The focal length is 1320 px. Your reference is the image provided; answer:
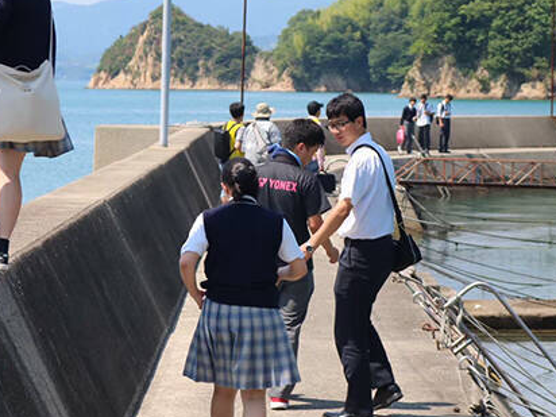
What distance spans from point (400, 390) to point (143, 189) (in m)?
5.03

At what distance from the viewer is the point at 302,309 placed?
326 inches

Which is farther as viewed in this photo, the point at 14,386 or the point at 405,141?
the point at 405,141

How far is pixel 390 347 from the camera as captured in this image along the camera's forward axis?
10.6 meters

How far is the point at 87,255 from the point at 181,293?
4.80 metres

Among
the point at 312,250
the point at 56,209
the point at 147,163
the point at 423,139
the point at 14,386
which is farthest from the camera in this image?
the point at 423,139

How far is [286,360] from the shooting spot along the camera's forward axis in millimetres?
6039

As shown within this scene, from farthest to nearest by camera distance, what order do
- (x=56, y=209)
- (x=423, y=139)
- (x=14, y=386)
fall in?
(x=423, y=139), (x=56, y=209), (x=14, y=386)

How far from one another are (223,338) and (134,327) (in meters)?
3.20

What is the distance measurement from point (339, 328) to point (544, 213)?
32.7 metres

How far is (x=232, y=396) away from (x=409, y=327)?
558cm

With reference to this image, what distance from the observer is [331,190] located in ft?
31.0

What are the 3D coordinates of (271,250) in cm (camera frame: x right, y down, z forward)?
(-3, 19, 601)

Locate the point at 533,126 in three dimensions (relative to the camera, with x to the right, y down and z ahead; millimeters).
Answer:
(8168, -2642, 42824)

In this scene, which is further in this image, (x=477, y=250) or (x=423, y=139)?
(x=423, y=139)

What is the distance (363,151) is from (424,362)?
10.1ft

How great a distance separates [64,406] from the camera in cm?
604

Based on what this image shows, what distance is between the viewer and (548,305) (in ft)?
54.6

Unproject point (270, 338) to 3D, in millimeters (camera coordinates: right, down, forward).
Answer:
(-35, 585, 6015)

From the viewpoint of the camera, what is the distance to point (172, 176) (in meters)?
16.1

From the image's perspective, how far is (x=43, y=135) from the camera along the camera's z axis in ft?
19.7

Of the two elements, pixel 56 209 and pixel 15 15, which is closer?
pixel 15 15

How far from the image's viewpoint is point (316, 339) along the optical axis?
10.8 metres
